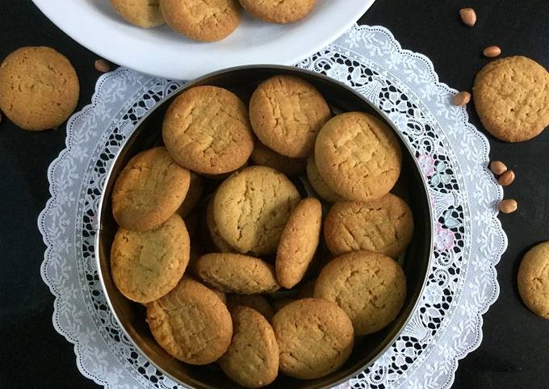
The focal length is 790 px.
Operator: Depth reading at the round golden cookie at pixel <364, 289>?
Robot: Roughly 19.4 inches
Operator: Quick check: width of the round golden cookie at pixel <364, 289>?
Robot: Roughly 2.1 inches
